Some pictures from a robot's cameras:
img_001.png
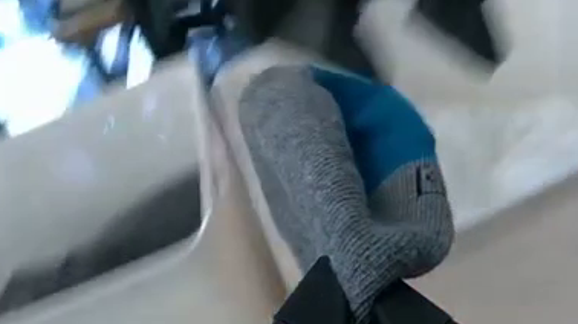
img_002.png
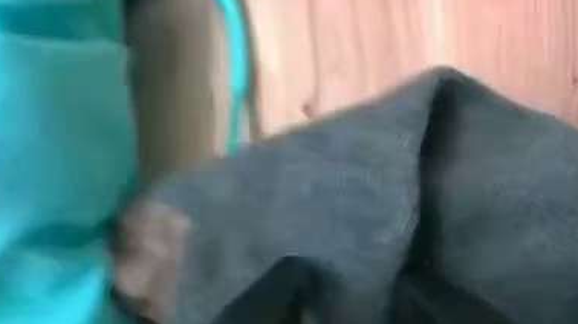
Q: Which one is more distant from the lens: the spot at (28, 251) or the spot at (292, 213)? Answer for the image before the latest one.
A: spot at (28, 251)
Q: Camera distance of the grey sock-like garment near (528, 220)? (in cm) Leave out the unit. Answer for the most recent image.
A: 9.2
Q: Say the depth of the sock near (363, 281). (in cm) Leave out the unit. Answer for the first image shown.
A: 8.6
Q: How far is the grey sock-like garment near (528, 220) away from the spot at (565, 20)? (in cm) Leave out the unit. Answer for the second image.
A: 5.1
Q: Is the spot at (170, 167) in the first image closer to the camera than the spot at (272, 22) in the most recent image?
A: No.
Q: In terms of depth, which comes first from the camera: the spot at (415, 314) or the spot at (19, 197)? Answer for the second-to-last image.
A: spot at (415, 314)
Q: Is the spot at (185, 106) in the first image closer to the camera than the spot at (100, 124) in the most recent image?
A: No.
